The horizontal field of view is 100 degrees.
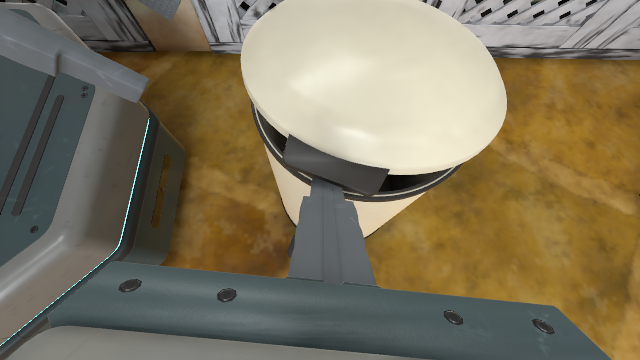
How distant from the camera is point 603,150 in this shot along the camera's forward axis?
0.677 m

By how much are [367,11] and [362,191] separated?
6.62 inches

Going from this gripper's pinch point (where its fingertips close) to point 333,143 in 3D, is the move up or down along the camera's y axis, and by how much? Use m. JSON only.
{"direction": "up", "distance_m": 0.033}

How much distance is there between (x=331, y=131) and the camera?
0.618 feet

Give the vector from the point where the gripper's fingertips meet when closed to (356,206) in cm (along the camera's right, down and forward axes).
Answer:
(3.3, 2.0, 6.8)

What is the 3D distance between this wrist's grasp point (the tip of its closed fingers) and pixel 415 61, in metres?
0.121

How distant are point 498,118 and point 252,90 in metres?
0.202

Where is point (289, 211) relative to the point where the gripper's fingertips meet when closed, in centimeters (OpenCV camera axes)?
(-6.0, 5.0, 28.2)

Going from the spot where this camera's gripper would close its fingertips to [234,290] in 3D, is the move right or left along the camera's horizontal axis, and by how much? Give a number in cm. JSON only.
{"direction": "left", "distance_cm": 2.6}

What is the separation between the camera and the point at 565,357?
0.204 feet

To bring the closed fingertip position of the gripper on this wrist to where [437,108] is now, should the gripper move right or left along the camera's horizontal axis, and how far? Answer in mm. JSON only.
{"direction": "right", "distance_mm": 82}

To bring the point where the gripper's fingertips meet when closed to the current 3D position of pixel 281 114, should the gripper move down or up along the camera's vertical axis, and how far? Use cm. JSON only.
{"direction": "up", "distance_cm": 5.6}

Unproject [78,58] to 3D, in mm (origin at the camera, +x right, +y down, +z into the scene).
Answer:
(-146, -73, 163)

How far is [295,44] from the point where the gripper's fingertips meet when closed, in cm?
11.9

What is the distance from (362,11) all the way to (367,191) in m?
0.167

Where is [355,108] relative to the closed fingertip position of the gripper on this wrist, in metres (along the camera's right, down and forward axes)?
(0.021, -0.058, -0.018)

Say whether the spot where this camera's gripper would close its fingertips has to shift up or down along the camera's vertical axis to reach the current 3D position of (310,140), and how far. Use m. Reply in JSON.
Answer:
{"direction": "up", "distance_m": 0.036}

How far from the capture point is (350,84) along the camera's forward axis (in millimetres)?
196

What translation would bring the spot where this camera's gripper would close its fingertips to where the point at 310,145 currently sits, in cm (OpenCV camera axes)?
(-1.1, -3.2, -1.5)

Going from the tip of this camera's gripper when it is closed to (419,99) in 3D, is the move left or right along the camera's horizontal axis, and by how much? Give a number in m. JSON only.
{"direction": "right", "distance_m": 0.069}
